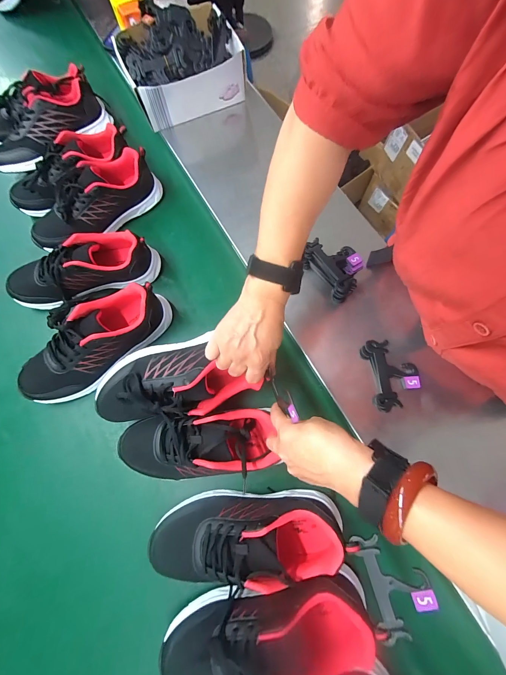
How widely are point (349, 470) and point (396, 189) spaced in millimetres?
1162

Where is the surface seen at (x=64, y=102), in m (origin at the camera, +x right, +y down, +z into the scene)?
(-0.391, -0.490, 0.560)

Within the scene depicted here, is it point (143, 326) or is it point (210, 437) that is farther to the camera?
point (143, 326)

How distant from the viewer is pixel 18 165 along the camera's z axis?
0.55 metres

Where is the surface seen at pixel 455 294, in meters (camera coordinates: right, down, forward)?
(0.165, -0.035, 0.223)

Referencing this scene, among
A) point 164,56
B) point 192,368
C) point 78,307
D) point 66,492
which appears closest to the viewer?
point 192,368

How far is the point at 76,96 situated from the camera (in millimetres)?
553

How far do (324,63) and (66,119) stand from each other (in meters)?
0.60

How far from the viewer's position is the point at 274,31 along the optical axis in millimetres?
1927

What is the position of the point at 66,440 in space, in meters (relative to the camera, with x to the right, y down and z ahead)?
(-0.311, 0.171, 0.456)

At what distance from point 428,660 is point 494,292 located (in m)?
0.52

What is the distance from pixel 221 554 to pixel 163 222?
566 mm

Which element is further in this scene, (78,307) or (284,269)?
(78,307)

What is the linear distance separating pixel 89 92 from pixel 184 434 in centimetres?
73.3

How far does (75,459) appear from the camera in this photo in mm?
454

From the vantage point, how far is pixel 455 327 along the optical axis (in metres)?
0.24

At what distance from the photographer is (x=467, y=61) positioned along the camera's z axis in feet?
0.55

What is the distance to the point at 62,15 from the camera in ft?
2.70

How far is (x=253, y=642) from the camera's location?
0.30m

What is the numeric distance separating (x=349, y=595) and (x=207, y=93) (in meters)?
0.87

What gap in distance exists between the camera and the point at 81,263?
0.43 meters

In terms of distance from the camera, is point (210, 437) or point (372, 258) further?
point (372, 258)

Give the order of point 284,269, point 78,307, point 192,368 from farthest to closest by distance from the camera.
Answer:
point 78,307 > point 192,368 > point 284,269
